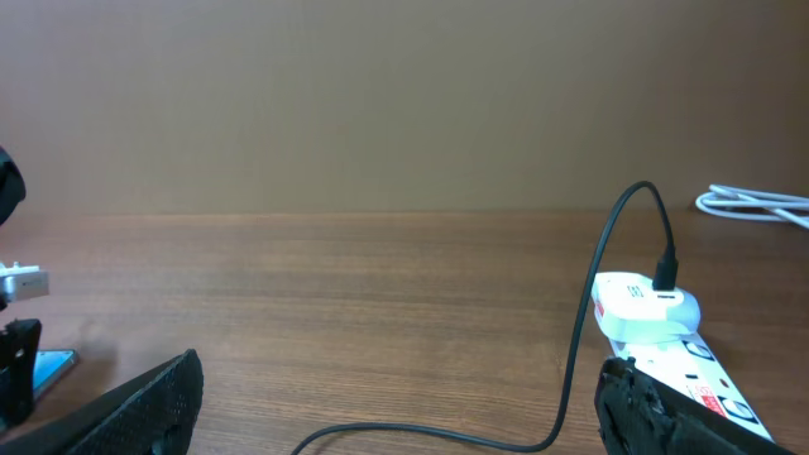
How far does the phone sit to either side of the jaws?

Left 317 mm.

